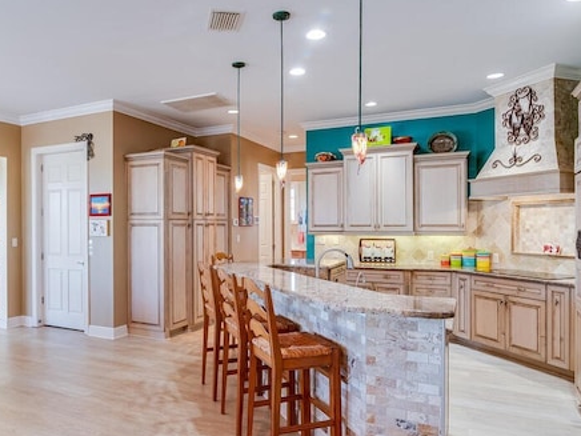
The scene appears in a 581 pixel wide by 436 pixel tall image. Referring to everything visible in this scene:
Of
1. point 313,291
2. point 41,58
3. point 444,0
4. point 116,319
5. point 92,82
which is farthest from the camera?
point 116,319

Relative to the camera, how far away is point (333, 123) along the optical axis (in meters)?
6.33

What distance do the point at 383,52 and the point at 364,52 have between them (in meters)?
0.15

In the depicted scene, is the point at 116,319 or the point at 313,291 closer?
the point at 313,291

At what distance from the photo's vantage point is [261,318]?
94.1 inches

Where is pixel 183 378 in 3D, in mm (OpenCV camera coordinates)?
(-977, 1450, 3888)

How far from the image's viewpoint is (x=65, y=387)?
11.7ft

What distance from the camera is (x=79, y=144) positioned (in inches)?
209

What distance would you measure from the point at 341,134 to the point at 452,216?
73.8 inches

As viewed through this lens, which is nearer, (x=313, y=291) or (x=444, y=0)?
(x=313, y=291)

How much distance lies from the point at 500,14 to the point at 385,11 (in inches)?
32.3

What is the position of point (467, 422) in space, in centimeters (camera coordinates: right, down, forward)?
(124, 145, 328)

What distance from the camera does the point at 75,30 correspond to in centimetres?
318

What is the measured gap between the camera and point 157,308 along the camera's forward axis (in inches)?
207

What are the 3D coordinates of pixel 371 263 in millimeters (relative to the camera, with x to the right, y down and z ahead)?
(1030, 596, 5928)

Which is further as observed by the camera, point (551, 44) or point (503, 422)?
point (551, 44)

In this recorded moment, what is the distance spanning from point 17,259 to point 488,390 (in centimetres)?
562

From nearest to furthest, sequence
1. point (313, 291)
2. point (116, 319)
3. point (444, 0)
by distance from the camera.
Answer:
point (313, 291)
point (444, 0)
point (116, 319)

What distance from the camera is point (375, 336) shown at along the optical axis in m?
2.26

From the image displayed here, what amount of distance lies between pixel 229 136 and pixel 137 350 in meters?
3.39

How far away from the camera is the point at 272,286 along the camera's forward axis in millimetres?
2825

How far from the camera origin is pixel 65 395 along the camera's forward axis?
3.40 m

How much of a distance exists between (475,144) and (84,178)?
4.86m
